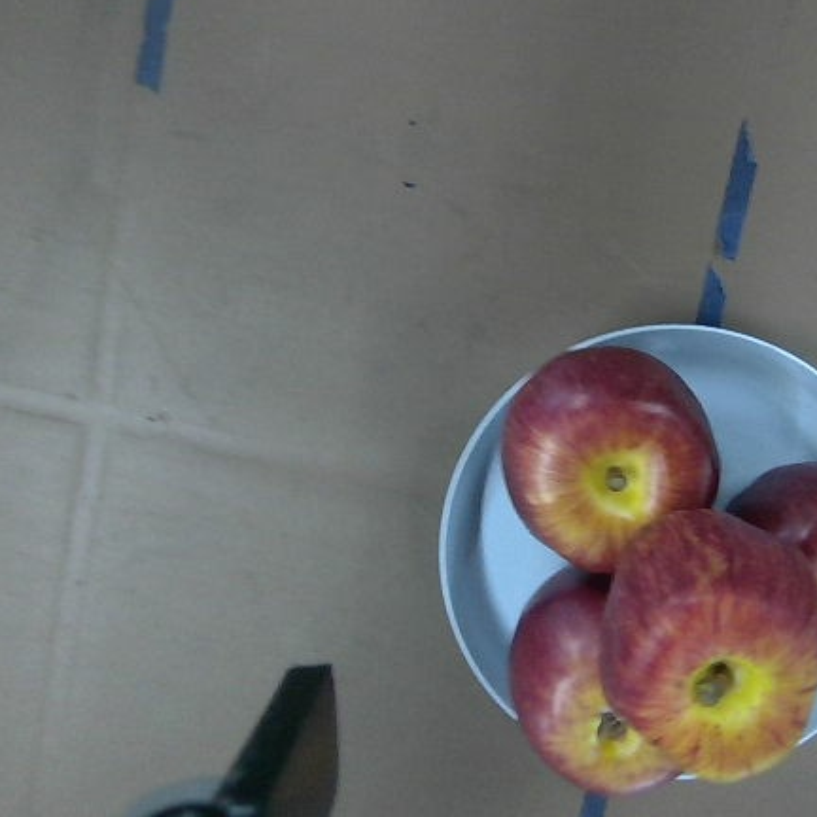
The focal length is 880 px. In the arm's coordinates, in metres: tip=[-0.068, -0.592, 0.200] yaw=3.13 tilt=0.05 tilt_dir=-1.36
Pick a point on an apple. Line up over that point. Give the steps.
Apple: at (608, 443)
Going straight down, the gripper lands at: (578, 525)
Gap right in the image ≈ 0.010 m
Gap up in the image ≈ 0.026 m
Image right, in the arm's axes = (cos(yaw), sin(yaw)) = (cos(3.13), sin(3.13)) = (-1.000, 0.012)
Image up, in the arm's axes = (-sin(yaw), cos(yaw)) = (-0.012, -1.000)
Move = gap right × image right + gap up × image up = 0.010 × (-1.000, 0.012) + 0.026 × (-0.012, -1.000) = (-0.010, -0.026) m
New position = tip + move = (-0.068, -0.592) + (-0.010, -0.026) = (-0.078, -0.618) m
Length of the move = √((-0.010)² + (-0.026)²) = 0.028 m
Lined up already (within 0.02 m)? 0.028 ≥ 0.02, so no
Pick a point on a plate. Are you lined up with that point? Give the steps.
Plate: at (776, 411)
Going straight down, the gripper lands at: (578, 525)
Gap right in the image ≈ 0.079 m
Gap up in the image ≈ 0.029 m
Image right, in the arm's axes = (cos(yaw), sin(yaw)) = (cos(3.13), sin(3.13)) = (-1.000, 0.012)
Image up, in the arm's axes = (-sin(yaw), cos(yaw)) = (-0.012, -1.000)
Move = gap right × image right + gap up × image up = 0.079 × (-1.000, 0.012) + 0.029 × (-0.012, -1.000) = (-0.079, -0.028) m
New position = tip + move = (-0.068, -0.592) + (-0.079, -0.028) = (-0.147, -0.620) m
Length of the move = √((-0.079)² + (-0.028)²) = 0.084 m
Lined up (within 0.02 m)? 0.084 ≥ 0.02, so no
